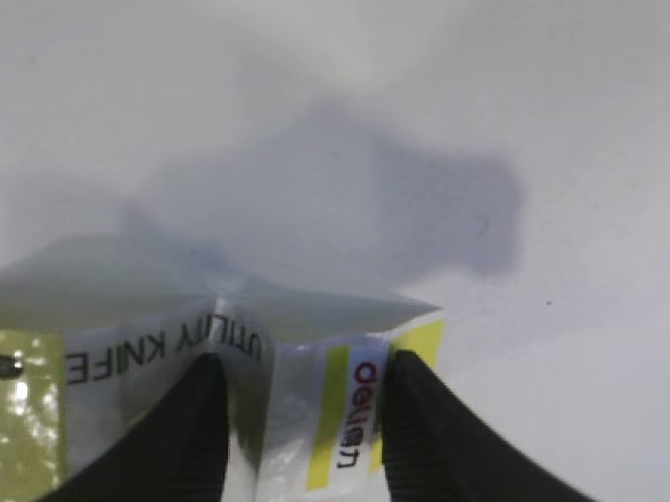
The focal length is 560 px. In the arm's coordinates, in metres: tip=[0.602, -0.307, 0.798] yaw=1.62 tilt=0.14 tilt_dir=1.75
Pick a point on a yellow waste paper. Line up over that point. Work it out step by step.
Yellow waste paper: pixel (335, 410)
Where the gripper would land: (302, 368)
Offset right in the picture ≈ 0.005 m
Offset up in the picture ≈ -0.002 m
Picture right, in the arm's axes = (cos(yaw), sin(yaw)) = (cos(1.62), sin(1.62)) = (-0.049, 0.999)
Picture up, in the arm's axes = (-sin(yaw), cos(yaw)) = (-0.999, -0.049)
Move = offset right × picture right + offset up × picture up = 0.005 × (-0.049, 0.999) + (-0.002) × (-0.999, -0.049) = (0.002, 0.005) m
Goal = tip + move = (0.602, -0.307) + (0.002, 0.005) = (0.604, -0.302) m
Distance to move = √(0.002² + 0.005²) = 0.005 m
Lined up before moving (within 0.02 m)? 0.005 < 0.02, so yes
